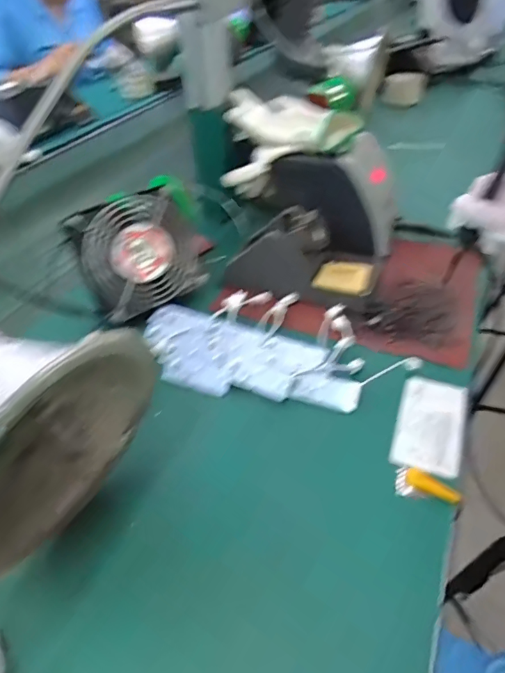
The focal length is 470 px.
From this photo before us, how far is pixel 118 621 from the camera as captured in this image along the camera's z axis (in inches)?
13.63

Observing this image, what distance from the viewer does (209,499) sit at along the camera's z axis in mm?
415

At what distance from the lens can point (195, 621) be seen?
366 mm

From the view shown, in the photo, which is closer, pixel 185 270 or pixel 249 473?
pixel 249 473

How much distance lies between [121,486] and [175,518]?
0.05 metres

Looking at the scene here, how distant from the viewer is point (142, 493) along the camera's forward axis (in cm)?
40.5

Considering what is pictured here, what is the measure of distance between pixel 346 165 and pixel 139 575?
1.528ft

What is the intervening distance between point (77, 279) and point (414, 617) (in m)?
0.43

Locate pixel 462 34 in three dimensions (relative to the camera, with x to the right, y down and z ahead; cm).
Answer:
(57.4, -82.7, 129.7)

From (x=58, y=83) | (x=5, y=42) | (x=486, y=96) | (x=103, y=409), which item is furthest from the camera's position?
(x=5, y=42)

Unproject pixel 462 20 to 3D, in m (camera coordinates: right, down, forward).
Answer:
(0.567, -0.851, 1.276)

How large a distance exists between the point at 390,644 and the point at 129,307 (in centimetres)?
38.7

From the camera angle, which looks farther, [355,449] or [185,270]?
[185,270]

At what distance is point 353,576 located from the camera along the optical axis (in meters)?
0.40

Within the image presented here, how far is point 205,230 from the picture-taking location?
0.66 meters

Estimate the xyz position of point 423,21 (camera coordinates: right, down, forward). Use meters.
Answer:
(0.488, -0.895, 1.348)

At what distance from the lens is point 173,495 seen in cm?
41.1

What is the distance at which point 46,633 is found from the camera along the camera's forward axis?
318mm

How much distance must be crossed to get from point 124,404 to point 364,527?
228 millimetres

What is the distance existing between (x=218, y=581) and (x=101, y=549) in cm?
9.8

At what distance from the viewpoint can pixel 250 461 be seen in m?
0.43

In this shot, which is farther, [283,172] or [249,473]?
[283,172]

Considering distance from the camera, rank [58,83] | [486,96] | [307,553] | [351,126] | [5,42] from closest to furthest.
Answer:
1. [307,553]
2. [58,83]
3. [351,126]
4. [486,96]
5. [5,42]
